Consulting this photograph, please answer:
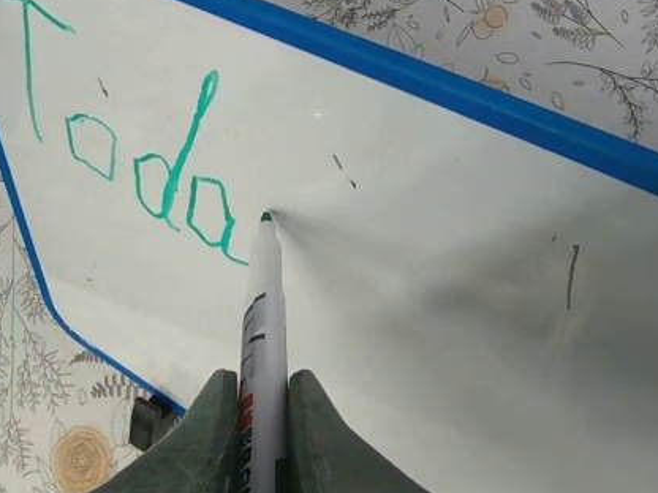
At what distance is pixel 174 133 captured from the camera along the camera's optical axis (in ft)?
0.64

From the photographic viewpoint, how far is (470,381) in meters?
0.19

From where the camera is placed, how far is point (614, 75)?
314 millimetres

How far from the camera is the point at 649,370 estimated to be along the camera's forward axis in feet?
0.51

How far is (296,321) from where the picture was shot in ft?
0.71

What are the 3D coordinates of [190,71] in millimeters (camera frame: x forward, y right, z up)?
(178, -36, 45)

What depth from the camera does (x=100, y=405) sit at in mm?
357

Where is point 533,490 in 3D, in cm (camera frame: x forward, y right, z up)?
(20.3, 6.0, -7.2)

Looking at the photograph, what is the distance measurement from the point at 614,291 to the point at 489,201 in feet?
0.10

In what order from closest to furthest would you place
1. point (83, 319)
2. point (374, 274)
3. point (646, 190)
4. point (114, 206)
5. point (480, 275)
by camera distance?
1. point (646, 190)
2. point (480, 275)
3. point (374, 274)
4. point (114, 206)
5. point (83, 319)

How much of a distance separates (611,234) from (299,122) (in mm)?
74

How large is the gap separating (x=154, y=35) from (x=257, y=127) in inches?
1.41

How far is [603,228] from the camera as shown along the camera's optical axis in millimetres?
140

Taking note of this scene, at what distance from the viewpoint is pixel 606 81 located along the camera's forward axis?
314 mm

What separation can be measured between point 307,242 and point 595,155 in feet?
0.27

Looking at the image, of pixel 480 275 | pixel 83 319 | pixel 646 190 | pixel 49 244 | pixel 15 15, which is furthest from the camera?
pixel 83 319

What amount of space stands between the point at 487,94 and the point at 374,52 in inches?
0.99

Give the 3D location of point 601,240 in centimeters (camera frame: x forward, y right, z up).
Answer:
(14.2, 5.4, 0.1)

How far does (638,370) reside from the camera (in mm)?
156

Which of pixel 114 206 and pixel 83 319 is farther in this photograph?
pixel 83 319

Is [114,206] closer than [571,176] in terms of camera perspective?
No

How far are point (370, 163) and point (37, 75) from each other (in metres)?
0.12
